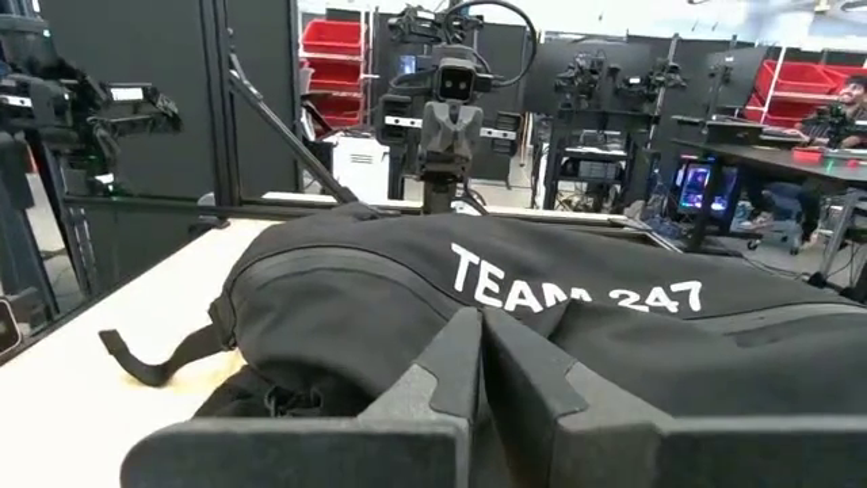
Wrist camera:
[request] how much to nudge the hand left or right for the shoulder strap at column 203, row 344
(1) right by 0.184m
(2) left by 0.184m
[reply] (2)
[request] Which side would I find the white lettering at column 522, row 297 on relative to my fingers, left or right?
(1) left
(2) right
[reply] (2)
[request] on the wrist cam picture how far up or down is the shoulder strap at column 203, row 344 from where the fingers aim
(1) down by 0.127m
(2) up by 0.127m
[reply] (1)
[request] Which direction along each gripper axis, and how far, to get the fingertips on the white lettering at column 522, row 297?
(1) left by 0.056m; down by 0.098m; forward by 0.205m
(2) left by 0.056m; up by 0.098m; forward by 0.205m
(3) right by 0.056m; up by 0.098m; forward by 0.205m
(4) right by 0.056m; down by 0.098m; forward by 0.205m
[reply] (4)
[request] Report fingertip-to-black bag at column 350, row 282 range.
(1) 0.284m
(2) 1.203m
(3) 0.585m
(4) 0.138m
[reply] (4)
